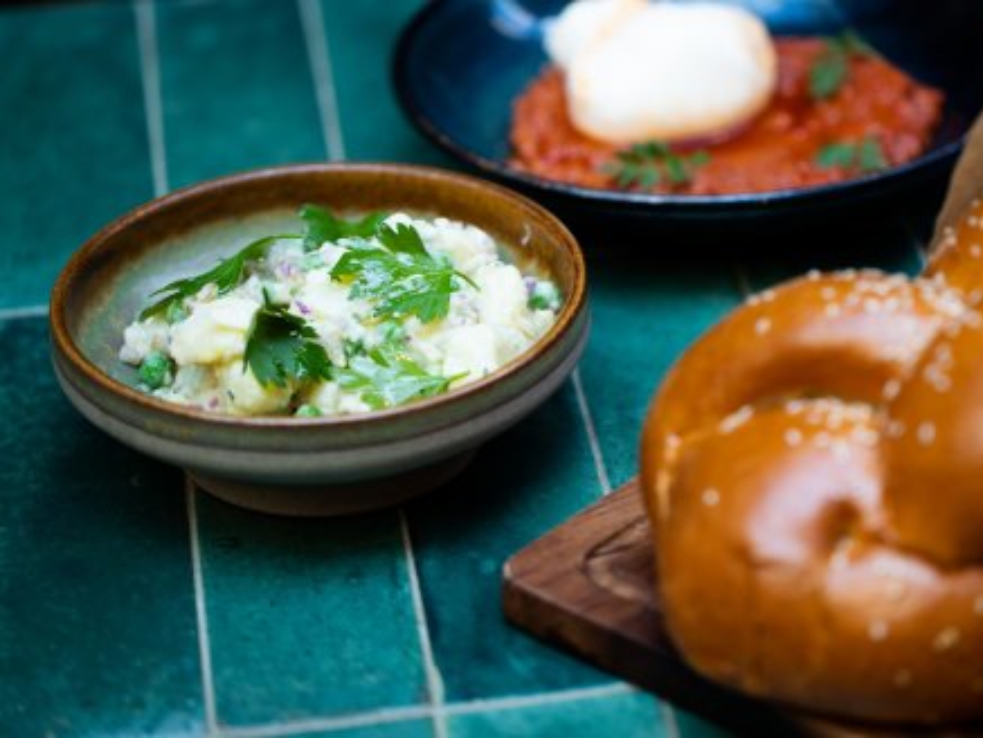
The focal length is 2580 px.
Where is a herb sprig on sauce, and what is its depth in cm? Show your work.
Pixel: (653, 167)
Endpoints: (603, 169), (709, 160)
Size in pixels = sqrt((709 - 603)**2 + (169 - 160)**2) = 106 px
True size ~ 3.9 cm
Depth = focal length * true size / size in pixels = 2580 * 3.9 / 106 = 94.9 cm
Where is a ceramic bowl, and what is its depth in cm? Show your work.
Pixel: (329, 439)
Endpoints: (55, 340), (585, 336)
Size in pixels = sqrt((585 - 55)**2 + (340 - 336)**2) = 530 px
True size ~ 15.8 cm
Depth = focal length * true size / size in pixels = 2580 * 15.8 / 530 = 76.9 cm
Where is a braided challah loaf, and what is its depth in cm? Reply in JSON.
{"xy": [939, 460], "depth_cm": 64.2}
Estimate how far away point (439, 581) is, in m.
0.76
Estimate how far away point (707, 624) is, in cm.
66.0
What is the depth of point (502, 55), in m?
1.03
